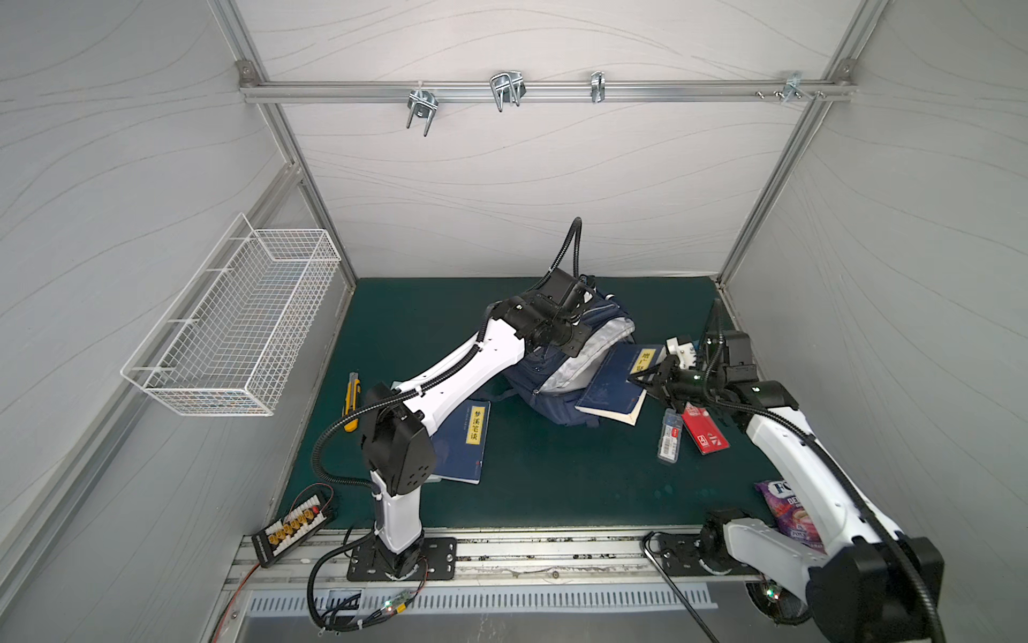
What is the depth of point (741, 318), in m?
1.209
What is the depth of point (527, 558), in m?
0.768
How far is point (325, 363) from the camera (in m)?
1.097
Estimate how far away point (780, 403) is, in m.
0.557
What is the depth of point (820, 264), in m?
0.883
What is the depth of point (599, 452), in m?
0.907
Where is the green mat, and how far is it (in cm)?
(380, 314), 115.9 cm
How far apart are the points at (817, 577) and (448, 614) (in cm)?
58.7
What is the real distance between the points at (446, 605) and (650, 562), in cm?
38.9
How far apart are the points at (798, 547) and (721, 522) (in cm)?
13.7
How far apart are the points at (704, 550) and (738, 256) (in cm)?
82.6
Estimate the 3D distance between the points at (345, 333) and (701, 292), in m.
1.089
